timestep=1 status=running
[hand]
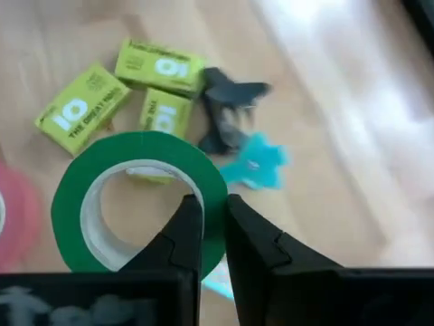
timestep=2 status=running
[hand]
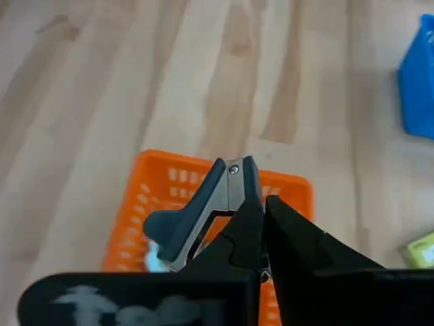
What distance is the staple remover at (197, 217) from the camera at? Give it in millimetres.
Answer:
About 126 millimeters from the camera.
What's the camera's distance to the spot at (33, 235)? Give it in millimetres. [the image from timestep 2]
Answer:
Looks like 217 millimeters.
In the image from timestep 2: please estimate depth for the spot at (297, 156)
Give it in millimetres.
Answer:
I'd say 256 millimeters.
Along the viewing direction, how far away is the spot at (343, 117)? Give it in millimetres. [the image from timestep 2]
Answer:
Maybe 278 millimeters.
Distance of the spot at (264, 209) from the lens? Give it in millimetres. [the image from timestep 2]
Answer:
The spot at (264, 209) sits about 94 millimeters away.
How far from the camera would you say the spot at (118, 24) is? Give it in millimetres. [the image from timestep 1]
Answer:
Maybe 196 millimeters.
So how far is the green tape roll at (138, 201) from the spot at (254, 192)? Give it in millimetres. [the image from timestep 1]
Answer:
Just about 76 millimeters.
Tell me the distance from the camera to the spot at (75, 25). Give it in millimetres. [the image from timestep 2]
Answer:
Approximately 300 millimeters.
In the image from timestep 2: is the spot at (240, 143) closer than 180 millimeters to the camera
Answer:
No
